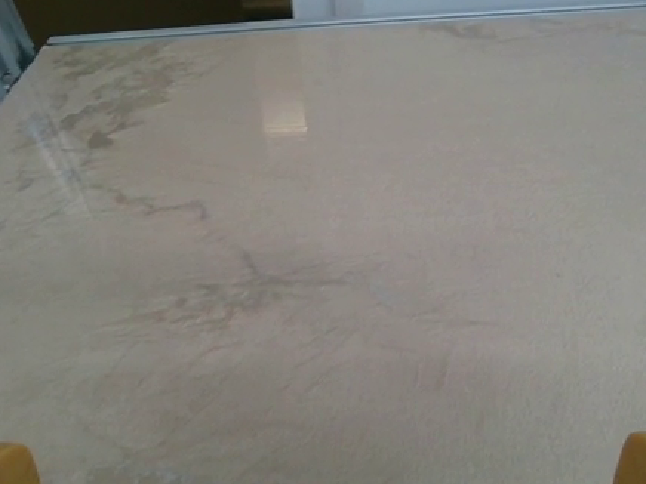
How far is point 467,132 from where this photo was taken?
32.8 centimetres

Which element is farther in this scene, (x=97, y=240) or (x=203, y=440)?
(x=97, y=240)

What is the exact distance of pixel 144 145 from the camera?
0.347m

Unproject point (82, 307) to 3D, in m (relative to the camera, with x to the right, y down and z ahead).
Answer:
(-0.110, 0.030, 0.261)

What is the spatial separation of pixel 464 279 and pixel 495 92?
0.154 meters

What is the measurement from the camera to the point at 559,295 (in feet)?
0.797

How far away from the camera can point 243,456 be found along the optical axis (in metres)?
0.204

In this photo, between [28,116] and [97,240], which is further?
[28,116]

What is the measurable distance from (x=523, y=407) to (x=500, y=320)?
0.040 m

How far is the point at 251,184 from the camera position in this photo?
313mm

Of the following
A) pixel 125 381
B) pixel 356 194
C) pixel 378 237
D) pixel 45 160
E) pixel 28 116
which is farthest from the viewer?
pixel 28 116

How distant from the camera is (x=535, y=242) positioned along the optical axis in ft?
0.868

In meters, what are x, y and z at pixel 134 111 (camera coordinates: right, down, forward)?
(-0.123, -0.085, 0.376)

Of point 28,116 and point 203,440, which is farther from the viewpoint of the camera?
point 28,116

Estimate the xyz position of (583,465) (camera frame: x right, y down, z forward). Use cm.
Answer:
(8.7, 7.5, 19.2)

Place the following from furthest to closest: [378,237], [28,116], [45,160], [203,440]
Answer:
[28,116] → [45,160] → [378,237] → [203,440]

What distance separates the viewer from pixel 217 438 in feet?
0.690

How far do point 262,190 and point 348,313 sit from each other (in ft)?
0.311

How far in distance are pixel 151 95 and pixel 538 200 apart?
0.256 metres

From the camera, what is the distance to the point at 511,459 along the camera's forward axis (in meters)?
0.195

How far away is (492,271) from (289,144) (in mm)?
142

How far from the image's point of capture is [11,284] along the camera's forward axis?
0.275 m

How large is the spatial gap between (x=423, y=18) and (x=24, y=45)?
330 millimetres
